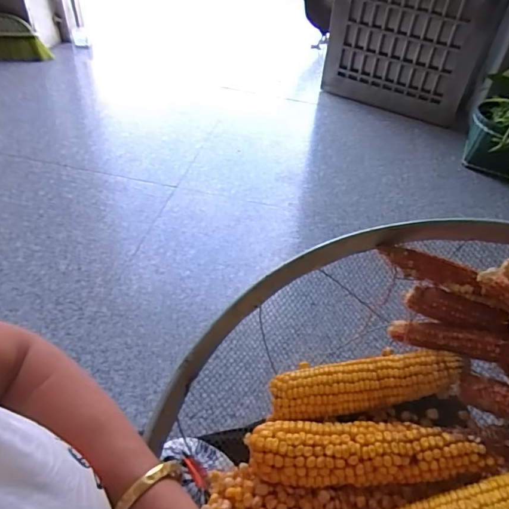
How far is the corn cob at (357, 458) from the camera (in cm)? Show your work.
Opposite edges: (249, 456), (501, 458)
Real span ≈ 22.0 cm
Span in pixels = √((501 - 249)² + (458 - 456)²) = 252 px
Focal length ≈ 430 px
Depth = focal length · real span / span in pixels = 430 · 22.0 / 252 = 37.5 cm
